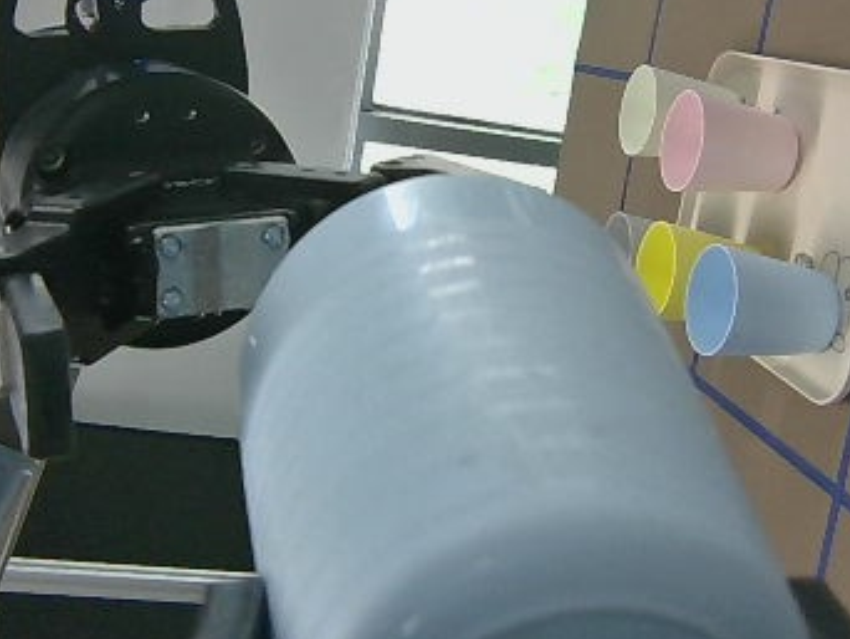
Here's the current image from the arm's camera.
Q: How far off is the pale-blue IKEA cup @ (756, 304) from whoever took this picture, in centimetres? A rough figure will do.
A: about 75 centimetres
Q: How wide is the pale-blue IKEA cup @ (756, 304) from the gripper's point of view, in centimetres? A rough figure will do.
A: about 6 centimetres
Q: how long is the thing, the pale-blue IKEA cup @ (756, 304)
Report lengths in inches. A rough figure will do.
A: about 4 inches
